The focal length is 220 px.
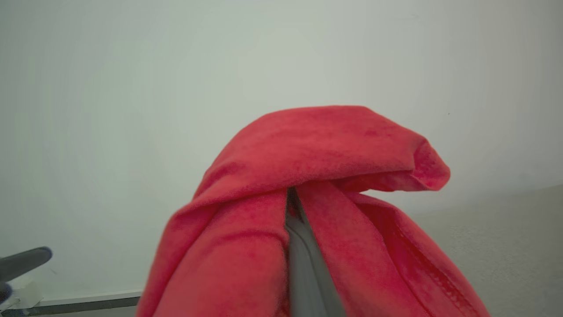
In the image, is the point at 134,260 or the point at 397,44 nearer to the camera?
the point at 397,44

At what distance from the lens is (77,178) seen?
2.143ft

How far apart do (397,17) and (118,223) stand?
1049mm

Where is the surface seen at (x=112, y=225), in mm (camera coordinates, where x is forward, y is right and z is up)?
(700, -554, -165)

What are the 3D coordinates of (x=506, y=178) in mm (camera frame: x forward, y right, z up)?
(725, 811, -8)

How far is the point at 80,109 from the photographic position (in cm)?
60.1

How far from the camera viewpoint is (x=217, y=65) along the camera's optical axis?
59.2cm

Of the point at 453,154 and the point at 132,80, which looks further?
the point at 453,154

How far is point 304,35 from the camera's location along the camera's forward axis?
1.903ft

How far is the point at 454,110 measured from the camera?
650 millimetres

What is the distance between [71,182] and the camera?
0.655 m

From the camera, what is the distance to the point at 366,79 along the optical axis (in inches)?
24.34

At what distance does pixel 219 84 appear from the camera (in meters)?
0.606

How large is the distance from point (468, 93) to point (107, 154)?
111.9 cm

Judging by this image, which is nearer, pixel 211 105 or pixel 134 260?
pixel 211 105

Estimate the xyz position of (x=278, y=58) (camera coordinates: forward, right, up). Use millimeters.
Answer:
(595, -5, 326)

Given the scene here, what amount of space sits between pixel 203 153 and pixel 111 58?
35.0cm

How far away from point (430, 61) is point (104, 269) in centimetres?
125.8

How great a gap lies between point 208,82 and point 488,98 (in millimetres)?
862

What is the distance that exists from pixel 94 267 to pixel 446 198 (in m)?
1.267

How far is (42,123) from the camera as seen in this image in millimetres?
602
